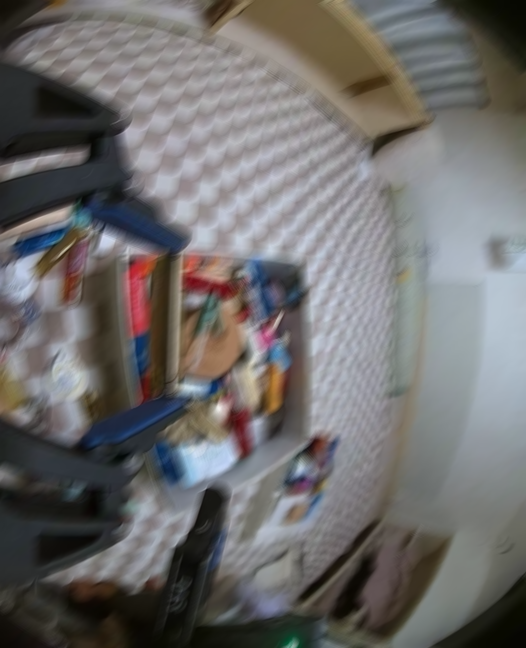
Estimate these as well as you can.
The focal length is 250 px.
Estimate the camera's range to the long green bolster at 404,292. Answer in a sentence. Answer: It's about 87.7 cm away.
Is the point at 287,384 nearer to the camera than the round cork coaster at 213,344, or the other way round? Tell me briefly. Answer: Should be the round cork coaster at 213,344.
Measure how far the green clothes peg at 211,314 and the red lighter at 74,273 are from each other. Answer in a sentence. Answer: They're about 18.1 cm apart.
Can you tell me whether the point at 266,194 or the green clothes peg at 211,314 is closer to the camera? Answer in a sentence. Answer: The green clothes peg at 211,314 sits closer.
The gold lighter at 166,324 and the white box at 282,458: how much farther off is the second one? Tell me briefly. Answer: 23.6 cm farther.
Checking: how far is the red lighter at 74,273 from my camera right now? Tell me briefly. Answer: Roughly 24.5 cm.
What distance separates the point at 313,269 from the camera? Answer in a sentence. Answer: That's 55.1 cm.
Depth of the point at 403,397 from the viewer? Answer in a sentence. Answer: That's 102.3 cm.
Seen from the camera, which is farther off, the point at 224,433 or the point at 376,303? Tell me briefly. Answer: Looks like the point at 376,303.
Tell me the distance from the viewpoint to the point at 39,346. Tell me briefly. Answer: Looks like 22.3 cm.
